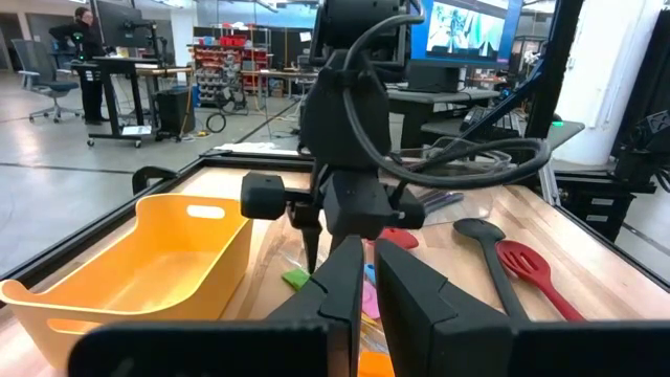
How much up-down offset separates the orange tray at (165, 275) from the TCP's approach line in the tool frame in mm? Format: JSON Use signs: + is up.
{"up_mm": -169}
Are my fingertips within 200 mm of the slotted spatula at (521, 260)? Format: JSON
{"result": false}
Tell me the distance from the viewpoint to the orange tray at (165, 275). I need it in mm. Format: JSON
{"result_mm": 389}
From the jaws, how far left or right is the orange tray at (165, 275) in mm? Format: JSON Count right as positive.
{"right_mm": -210}
